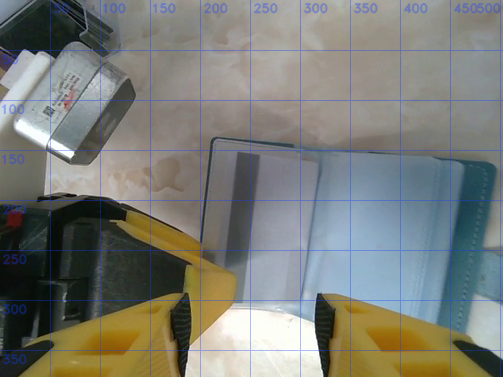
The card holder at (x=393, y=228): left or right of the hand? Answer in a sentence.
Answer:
To bring the tool in line with the card holder at (x=393, y=228), nudge it right.
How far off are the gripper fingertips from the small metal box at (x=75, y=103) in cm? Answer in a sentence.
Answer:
From the fingertips, the distance to the small metal box at (x=75, y=103) comes to 9.5 centimetres.
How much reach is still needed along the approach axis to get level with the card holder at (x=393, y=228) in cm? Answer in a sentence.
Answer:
Moving straight along its axis, the tool tip reaches the level of the card holder at (x=393, y=228) after 6.1 centimetres.
